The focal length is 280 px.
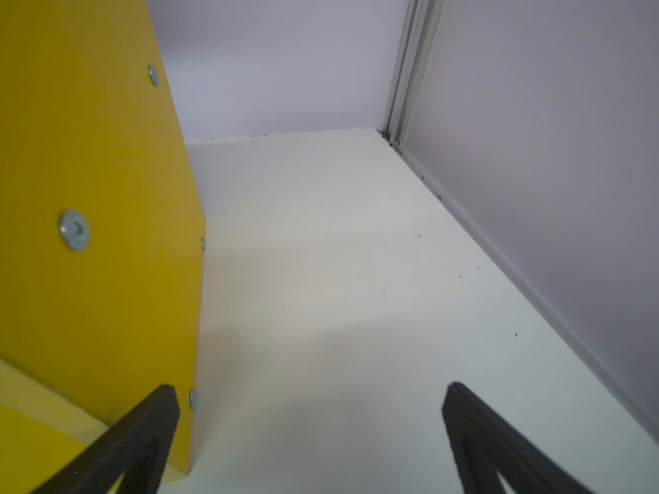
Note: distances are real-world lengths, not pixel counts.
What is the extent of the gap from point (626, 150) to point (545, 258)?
10.8cm

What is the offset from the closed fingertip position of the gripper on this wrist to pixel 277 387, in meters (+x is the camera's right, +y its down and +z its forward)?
(-0.027, 0.038, 0.088)

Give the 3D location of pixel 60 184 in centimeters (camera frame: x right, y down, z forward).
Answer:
(-7.6, -1.7, 7.2)

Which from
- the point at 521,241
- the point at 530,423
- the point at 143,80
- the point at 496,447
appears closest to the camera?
the point at 496,447

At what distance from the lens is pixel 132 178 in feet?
0.38

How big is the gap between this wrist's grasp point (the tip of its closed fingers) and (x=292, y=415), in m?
0.09

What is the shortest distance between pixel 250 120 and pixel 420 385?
0.40 metres

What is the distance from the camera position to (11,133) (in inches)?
2.28

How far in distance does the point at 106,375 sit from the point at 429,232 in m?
0.29

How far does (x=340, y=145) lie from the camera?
16.61 inches

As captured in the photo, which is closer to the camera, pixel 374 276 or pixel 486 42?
pixel 374 276

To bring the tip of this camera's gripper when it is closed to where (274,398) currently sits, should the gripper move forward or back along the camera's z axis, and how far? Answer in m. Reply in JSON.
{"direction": "forward", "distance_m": 0.084}

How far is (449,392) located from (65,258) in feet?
0.40

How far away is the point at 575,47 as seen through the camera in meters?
0.25

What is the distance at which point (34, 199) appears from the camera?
0.06 metres

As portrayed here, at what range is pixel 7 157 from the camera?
5.6 cm

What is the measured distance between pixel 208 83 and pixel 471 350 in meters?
0.42

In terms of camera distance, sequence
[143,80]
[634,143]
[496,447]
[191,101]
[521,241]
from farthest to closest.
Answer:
[191,101] → [521,241] → [634,143] → [143,80] → [496,447]

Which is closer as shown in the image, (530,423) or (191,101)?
(530,423)

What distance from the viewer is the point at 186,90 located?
36.6cm

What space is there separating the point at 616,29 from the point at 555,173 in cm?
10.4

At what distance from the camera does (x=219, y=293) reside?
8.91 inches

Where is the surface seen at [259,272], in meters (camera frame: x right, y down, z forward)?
(-0.064, 0.021, 0.245)

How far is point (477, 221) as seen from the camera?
14.83 inches

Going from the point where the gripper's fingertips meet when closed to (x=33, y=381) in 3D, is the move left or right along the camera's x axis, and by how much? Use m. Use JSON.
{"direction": "left", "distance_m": 0.059}

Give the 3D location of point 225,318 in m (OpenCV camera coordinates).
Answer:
(-0.082, 0.052, 0.211)
